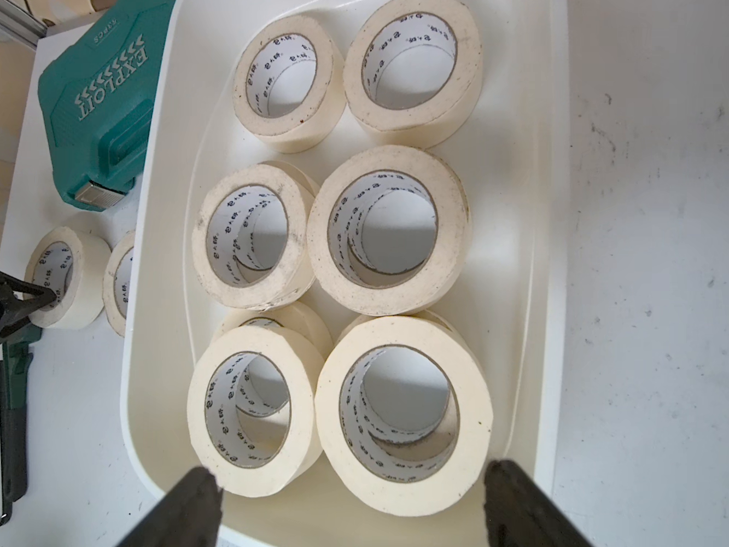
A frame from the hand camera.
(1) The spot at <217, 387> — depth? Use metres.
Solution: 0.298 m
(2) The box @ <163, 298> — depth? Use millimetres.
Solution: 330 mm
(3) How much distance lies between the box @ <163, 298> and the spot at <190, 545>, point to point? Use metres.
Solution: 0.296 m
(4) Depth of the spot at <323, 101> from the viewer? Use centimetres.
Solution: 33.5 cm
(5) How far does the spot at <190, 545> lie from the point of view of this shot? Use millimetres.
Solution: 77 mm
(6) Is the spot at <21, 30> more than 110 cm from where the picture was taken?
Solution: no
